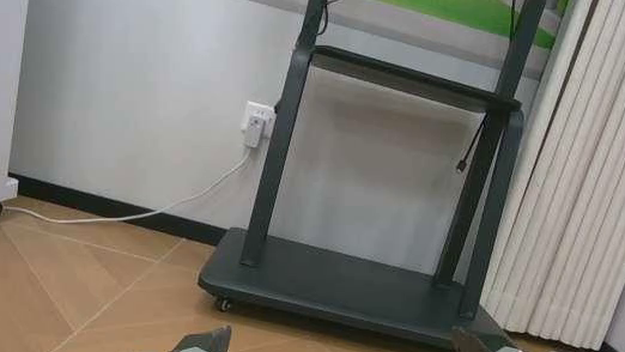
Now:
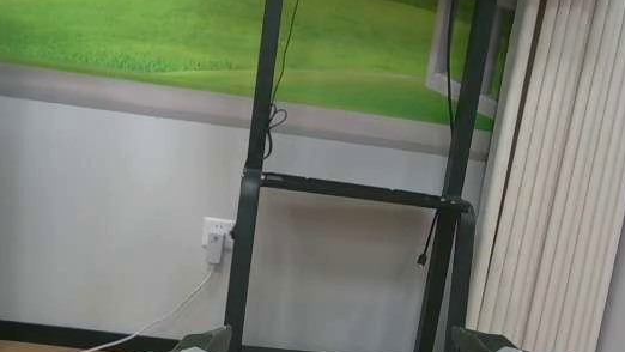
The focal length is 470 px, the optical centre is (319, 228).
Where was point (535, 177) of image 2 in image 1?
[591, 94]
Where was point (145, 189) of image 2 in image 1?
[192, 65]
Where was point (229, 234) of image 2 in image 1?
[269, 120]
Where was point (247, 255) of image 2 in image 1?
[289, 125]
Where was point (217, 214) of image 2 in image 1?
[259, 100]
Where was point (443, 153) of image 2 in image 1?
[496, 66]
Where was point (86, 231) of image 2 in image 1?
[129, 101]
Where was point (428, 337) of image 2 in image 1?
[454, 248]
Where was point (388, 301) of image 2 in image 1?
[418, 212]
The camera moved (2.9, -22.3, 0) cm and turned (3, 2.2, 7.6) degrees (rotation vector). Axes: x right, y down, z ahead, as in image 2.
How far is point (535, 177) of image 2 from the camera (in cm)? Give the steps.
Same point in image 1: (591, 94)
Lens distortion: small
With the camera's turn undone = (591, 94) rotated by (-3, -2.2, -7.6) degrees = (546, 90)
Disparity in y = 90 - 177 = -87 px
Pixels from centre = 90 - 228 = -138 px
Depth = (focal length × move down - pixels from centre × move ahead) / disparity = (470 × (-22.3) - (-138) × 0) / (-87) = (-10481 - 0) / (-87) = -10481 / (-87) = 120.5 cm
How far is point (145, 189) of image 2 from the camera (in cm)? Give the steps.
Same point in image 1: (192, 65)
Lens distortion: small
With the camera's turn undone = (192, 65) rotated by (-3, -2.2, -7.6) degrees = (156, 109)
Disparity in y = 109 - 189 = -80 px
Pixels from centre = 109 - 228 = -119 px
Depth = (focal length × move down - pixels from centre × move ahead) / disparity = (470 × (-22.3) - (-119) × 0) / (-80) = (-10481 - 0) / (-80) = -10481 / (-80) = 131.0 cm
